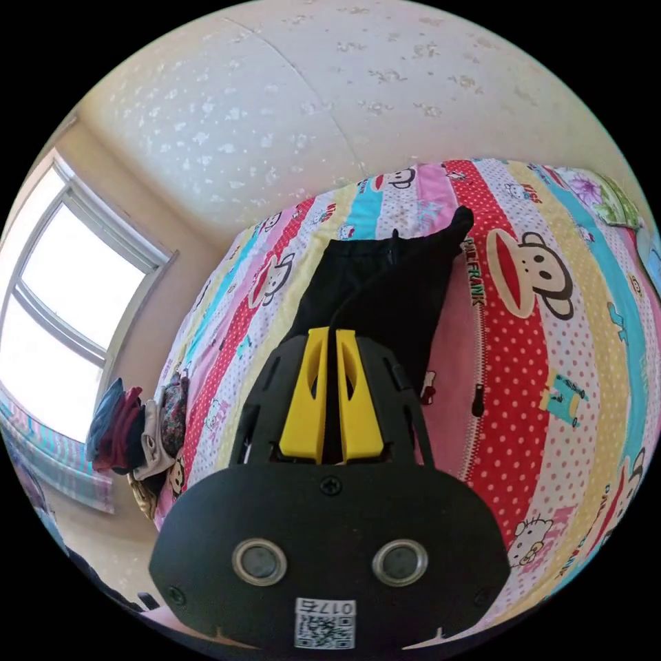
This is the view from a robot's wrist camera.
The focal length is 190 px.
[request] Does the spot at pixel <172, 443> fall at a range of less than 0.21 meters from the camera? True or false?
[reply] false
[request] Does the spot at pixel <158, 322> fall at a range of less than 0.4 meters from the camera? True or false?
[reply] false
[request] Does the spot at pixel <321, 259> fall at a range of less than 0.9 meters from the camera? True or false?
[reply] true
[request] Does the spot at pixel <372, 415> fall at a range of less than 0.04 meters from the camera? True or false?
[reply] false
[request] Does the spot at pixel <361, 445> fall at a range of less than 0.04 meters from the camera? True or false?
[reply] false
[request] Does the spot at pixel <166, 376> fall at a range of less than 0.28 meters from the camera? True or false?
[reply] false
